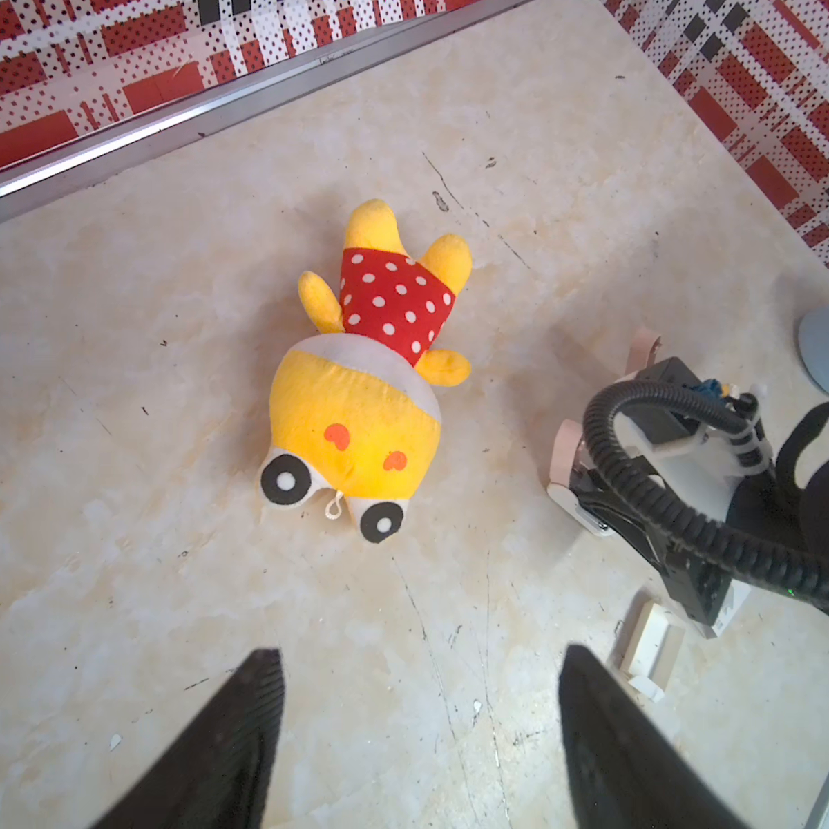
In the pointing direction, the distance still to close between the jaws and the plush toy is 184 millimeters.
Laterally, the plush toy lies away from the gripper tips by 34 millimeters to the left.
